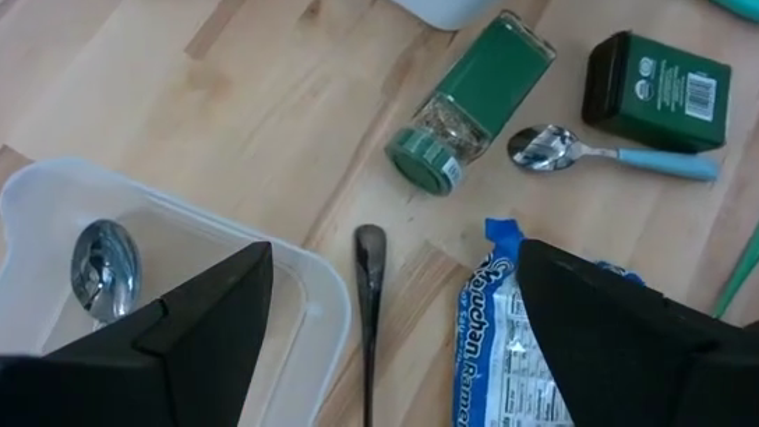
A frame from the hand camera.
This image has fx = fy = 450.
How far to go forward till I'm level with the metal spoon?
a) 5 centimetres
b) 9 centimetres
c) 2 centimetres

b) 9 centimetres

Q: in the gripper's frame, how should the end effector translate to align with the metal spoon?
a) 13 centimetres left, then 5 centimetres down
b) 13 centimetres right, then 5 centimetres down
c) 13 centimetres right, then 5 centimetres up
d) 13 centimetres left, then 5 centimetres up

a) 13 centimetres left, then 5 centimetres down

